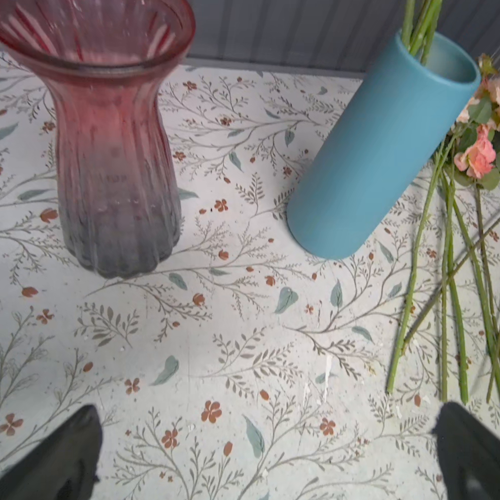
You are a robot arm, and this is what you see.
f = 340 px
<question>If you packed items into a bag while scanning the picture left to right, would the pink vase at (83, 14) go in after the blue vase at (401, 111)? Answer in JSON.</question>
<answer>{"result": "no"}</answer>
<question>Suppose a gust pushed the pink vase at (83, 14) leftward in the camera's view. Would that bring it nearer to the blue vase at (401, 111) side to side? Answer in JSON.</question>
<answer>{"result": "no"}</answer>
